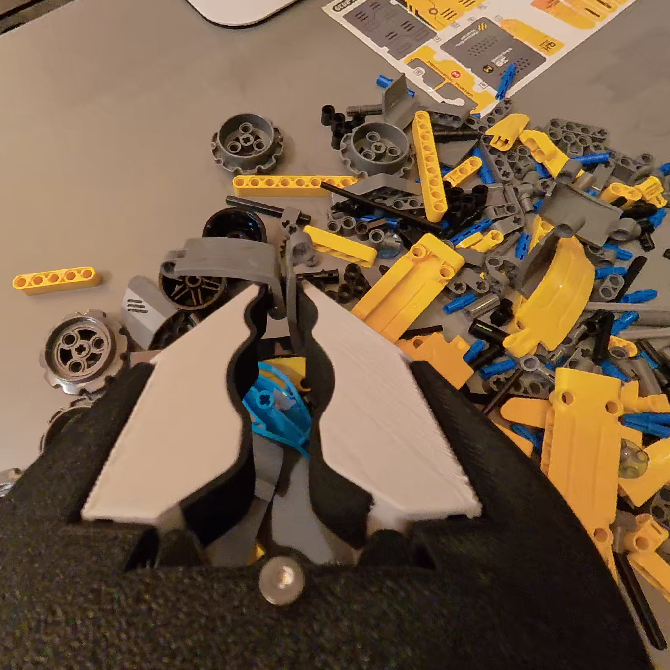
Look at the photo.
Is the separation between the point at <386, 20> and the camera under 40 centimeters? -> yes
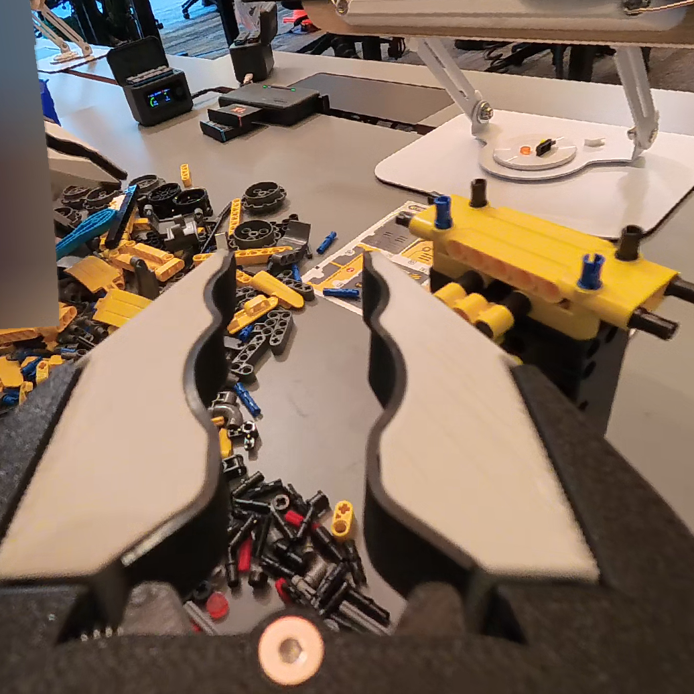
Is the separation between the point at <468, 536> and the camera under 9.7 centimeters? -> yes
